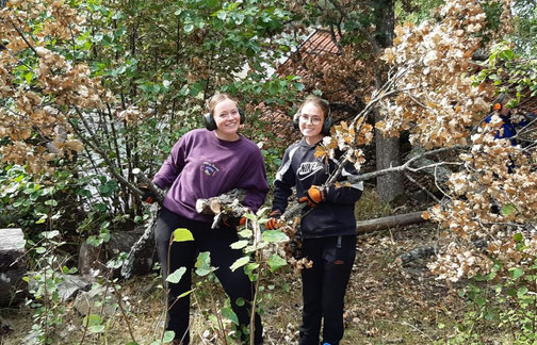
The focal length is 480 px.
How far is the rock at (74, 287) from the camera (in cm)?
485.5
